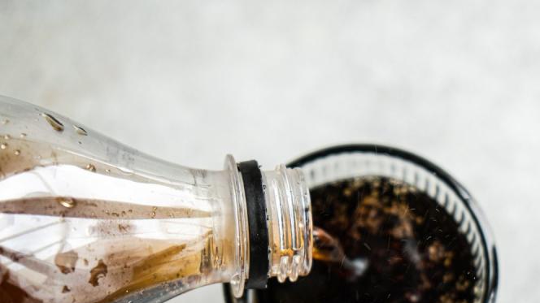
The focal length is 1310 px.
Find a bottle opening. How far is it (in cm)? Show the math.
Location: (288, 222)
Endpoints: (283, 166), (292, 281)
Span in pixels = √((292 − 283)² + (281 − 166)²) = 115 px
Actual span ≈ 2.7 cm
Distance = focal length × actual span ÷ span in pixels = 1310 × 2.7 ÷ 115 = 30.8 cm
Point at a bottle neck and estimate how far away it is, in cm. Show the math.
Location: (269, 224)
Endpoints: (264, 286), (266, 169)
Span in pixels = √((266 − 264)² + (286 − 169)²) = 117 px
Actual span ≈ 2.7 cm
Distance = focal length × actual span ÷ span in pixels = 1310 × 2.7 ÷ 117 = 30.2 cm
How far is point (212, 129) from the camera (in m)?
0.45
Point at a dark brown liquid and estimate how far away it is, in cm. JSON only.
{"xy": [372, 292], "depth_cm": 35.1}
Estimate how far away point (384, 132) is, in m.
0.45
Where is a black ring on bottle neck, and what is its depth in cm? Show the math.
Location: (256, 224)
Endpoints: (251, 161), (259, 287)
Span in pixels = √((259 − 251)² + (287 − 161)²) = 126 px
Actual span ≈ 2.9 cm
Distance = focal length × actual span ÷ span in pixels = 1310 × 2.9 ÷ 126 = 30.2 cm
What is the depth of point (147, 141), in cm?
45.3
